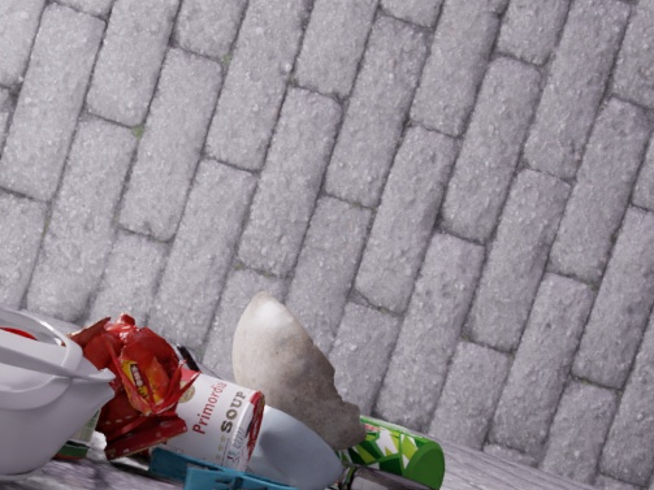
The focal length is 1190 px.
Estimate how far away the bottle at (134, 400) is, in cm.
95.0
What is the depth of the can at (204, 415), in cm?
103.3
